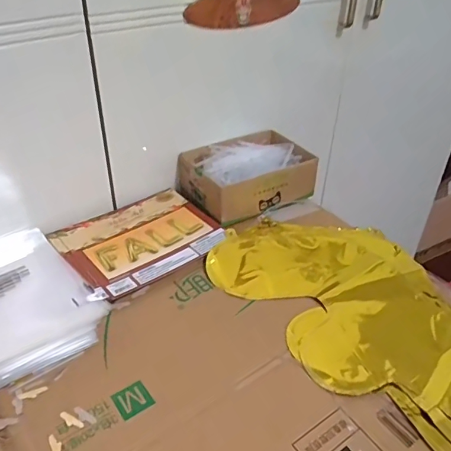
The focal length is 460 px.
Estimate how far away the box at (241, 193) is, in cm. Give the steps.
Edge pixels: (183, 195), (317, 157)
Actual size ≈ 22.5 cm
Size in the image = √((317 − 183)² + (195 − 157)²) = 139 px
Depth = focal length × actual size / size in the image = 460 × 22.5 / 139 = 74.5 cm
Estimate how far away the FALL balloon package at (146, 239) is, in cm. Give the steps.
Edge pixels: (75, 270), (210, 217)
Actual size ≈ 20.5 cm
Size in the image = √((210 − 75)² + (270 − 217)²) = 145 px
Depth = focal length × actual size / size in the image = 460 × 20.5 / 145 = 65.0 cm
